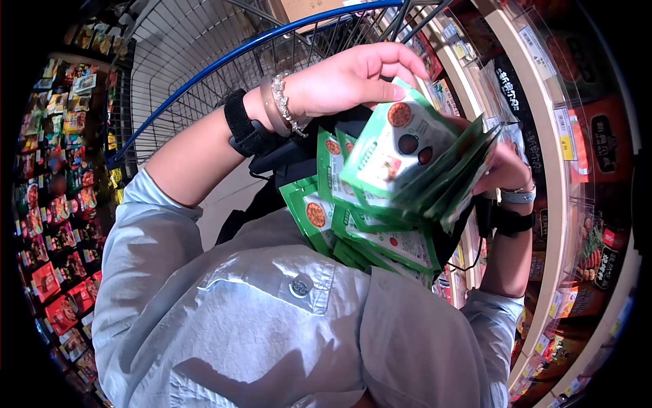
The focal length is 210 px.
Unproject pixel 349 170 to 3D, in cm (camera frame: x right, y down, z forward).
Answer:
(2.0, -3.2, 20.9)

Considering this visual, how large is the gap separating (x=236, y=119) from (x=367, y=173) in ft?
0.450

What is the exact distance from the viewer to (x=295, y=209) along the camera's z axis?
19.7 cm

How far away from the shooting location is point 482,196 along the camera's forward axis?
0.864 ft

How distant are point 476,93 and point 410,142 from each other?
0.327 meters

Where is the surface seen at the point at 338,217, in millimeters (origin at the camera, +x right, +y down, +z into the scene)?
(9, 15, 216)

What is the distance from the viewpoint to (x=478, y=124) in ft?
0.458

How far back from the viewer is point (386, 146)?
198 millimetres

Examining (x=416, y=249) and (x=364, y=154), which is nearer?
(x=364, y=154)

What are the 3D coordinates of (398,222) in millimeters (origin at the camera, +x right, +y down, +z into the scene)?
(87, 25, 256)

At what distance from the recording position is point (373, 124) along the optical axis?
18.9 centimetres

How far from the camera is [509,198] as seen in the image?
8.13 inches

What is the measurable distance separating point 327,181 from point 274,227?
0.353 ft

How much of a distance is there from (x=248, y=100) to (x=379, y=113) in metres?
0.123

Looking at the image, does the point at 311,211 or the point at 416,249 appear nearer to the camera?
the point at 311,211

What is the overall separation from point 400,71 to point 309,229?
17.6cm

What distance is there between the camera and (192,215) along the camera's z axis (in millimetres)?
205

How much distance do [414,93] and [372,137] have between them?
6.2 cm

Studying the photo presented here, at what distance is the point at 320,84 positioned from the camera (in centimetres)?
14.9

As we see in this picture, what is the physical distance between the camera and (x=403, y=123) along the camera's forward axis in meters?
0.184
